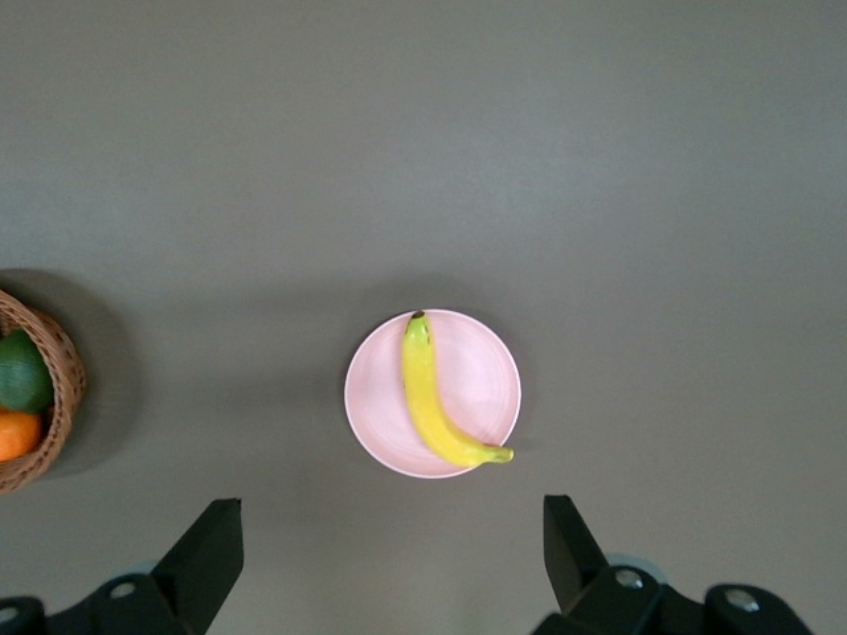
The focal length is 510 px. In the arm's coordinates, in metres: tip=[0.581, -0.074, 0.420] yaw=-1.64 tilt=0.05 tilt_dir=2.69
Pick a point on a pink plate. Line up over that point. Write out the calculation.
Pink plate: at (478, 371)
Spot straight below the gripper: (419, 317)
Gap right in the image ≈ 0.066 m
Gap up in the image ≈ -0.066 m
Image right, in the arm's axes = (cos(yaw), sin(yaw)) = (cos(-1.64), sin(-1.64)) = (-0.069, -0.998)
Image up, in the arm's axes = (-sin(yaw), cos(yaw)) = (0.998, -0.069)
Move = gap right * image right + gap up * image up = 0.066 * (-0.069, -0.998) + (-0.066) * (0.998, -0.069) = (-0.070, -0.061) m
Goal = tip + move = (0.581, -0.074) + (-0.070, -0.061) = (0.511, -0.135) m
Length of the move = sqrt((-0.070)^2 + (-0.061)^2) = 0.093 m
Lined up before moving (within 0.02 m)? 0.093 >= 0.02, so no
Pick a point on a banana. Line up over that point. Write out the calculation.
Banana: at (437, 429)
Spot straight below the gripper: (419, 317)
Gap right in the image ≈ 0.019 m
Gap up in the image ≈ -0.126 m
Image right, in the arm's axes = (cos(yaw), sin(yaw)) = (cos(-1.64), sin(-1.64)) = (-0.069, -0.998)
Image up, in the arm's axes = (-sin(yaw), cos(yaw)) = (0.998, -0.069)
Move = gap right * image right + gap up * image up = 0.019 * (-0.069, -0.998) + (-0.126) * (0.998, -0.069) = (-0.127, -0.010) m
Goal = tip + move = (0.581, -0.074) + (-0.127, -0.010) = (0.454, -0.084) m
Length of the move = sqrt((-0.127)^2 + (-0.010)^2) = 0.127 m
Lined up before moving (within 0.02 m)? 0.127 >= 0.02, so no
